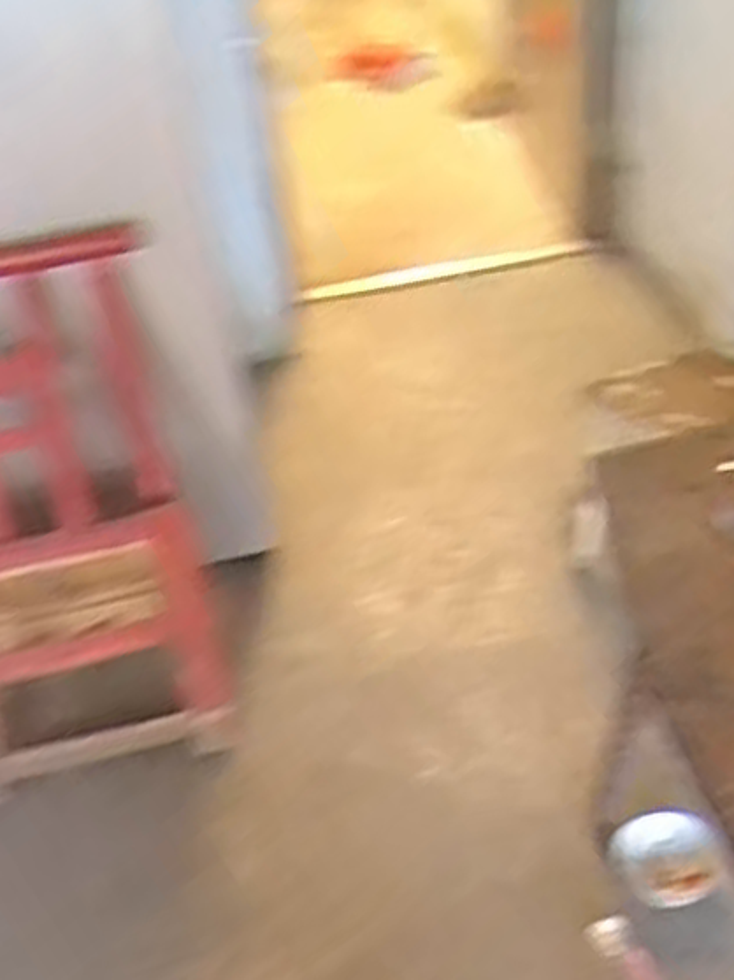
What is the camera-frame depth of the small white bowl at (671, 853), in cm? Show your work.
Edges: (607, 858), (721, 858)
Real span parallel to the image plane ~ 14.7 cm
Span in the image = 721 - 607 = 114 px
Focal length ~ 1180 px
Depth = focal length * real span / span in the image = 1180 * 14.7 / 114 = 152.2 cm
